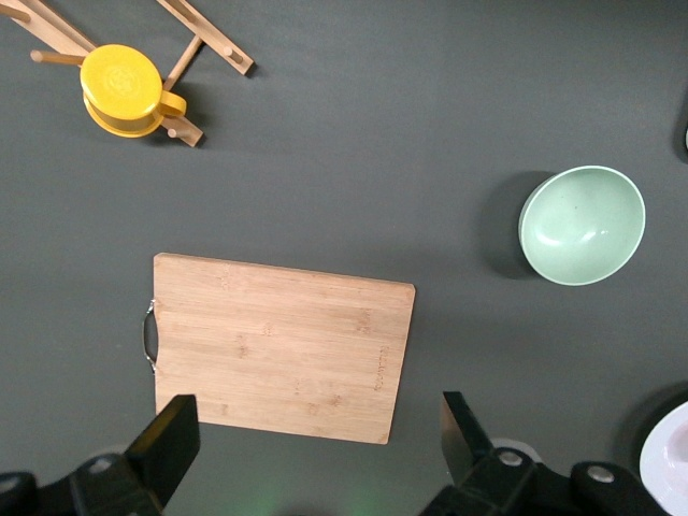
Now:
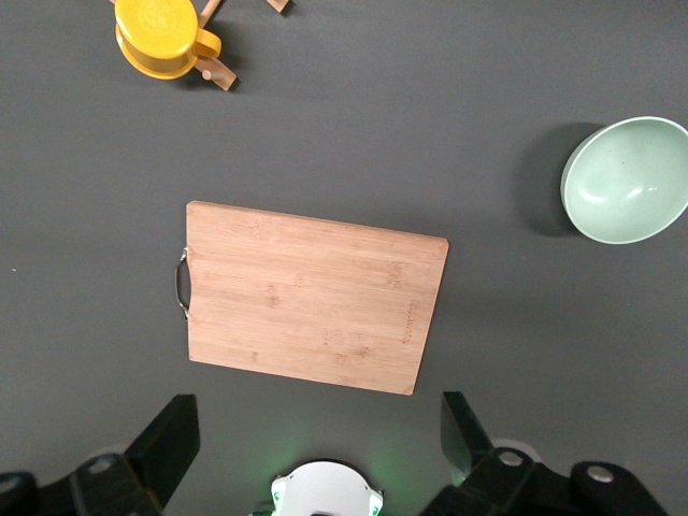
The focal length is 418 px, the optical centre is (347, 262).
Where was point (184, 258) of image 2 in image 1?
[151, 310]
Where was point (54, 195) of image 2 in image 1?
[18, 250]
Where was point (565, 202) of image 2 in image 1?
[524, 246]
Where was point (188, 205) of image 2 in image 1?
[155, 258]
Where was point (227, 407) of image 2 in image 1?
[196, 465]
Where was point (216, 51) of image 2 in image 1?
[181, 110]
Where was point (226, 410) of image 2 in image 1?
[195, 467]
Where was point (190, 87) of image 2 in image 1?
[158, 144]
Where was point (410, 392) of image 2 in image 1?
[385, 441]
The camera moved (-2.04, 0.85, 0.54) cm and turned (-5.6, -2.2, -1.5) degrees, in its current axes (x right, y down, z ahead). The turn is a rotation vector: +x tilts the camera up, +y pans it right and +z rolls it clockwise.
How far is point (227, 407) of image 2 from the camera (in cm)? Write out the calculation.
In image 1: (196, 465)
Lens distortion: small
With the camera's turn undone = (196, 465) rotated by (5.6, 2.2, 1.5) degrees = (215, 411)
Disparity in x = 215 - 227 = -12 px
Pixels from centre = 215 - 347 = -132 px
Depth = (focal length * move right - pixels from centre * move ahead) / disparity = (418 * (-2.04) - (-132) * 0.54) / (-12) = (-852.72 - (-71.28)) / (-12) = -781.44 / (-12) = 65.1 cm
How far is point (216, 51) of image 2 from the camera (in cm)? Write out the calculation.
In image 1: (181, 110)
Lens distortion: small
With the camera's turn undone = (181, 110) rotated by (5.6, 2.2, 1.5) degrees = (197, 60)
Disparity in x = 197 - 216 = -19 px
Pixels from centre = 197 - 347 = -150 px
Depth = (focal length * move right - pixels from centre * move ahead) / disparity = (418 * (-2.04) - (-150) * 0.54) / (-19) = (-852.72 - (-81)) / (-19) = -771.72 / (-19) = 40.6 cm
